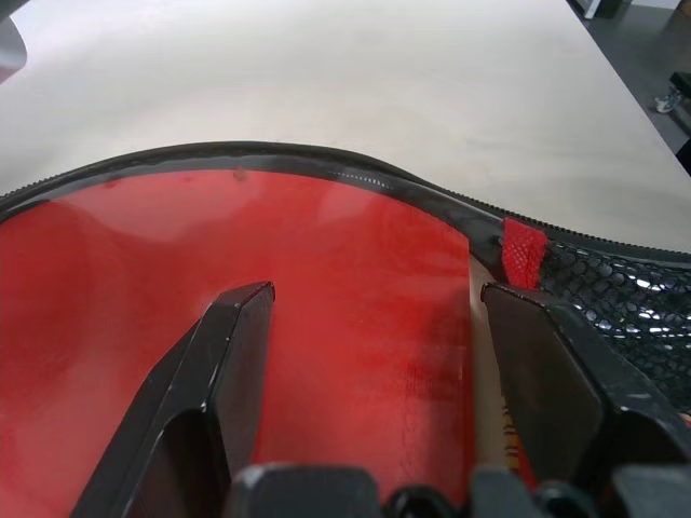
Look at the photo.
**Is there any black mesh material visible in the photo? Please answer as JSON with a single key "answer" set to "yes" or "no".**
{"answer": "yes"}

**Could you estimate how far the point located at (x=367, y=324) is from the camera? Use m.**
The point located at (x=367, y=324) sits about 0.107 m away.

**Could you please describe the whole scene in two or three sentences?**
A glossy red item with a curved black zippered edge lies on a pale, smooth tabletop, with black mesh and a small red fabric tab on its right side. Two dark gripper fingers reach in from the bottom of the view. Past the table's edge at the upper right, a grey floor and part of a caster wheel can be seen.

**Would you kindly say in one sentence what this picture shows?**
The picture shows a close view of a shiny red item with black zippered trim and black mesh on a pale table, with a dark two-fingered gripper in front of it.

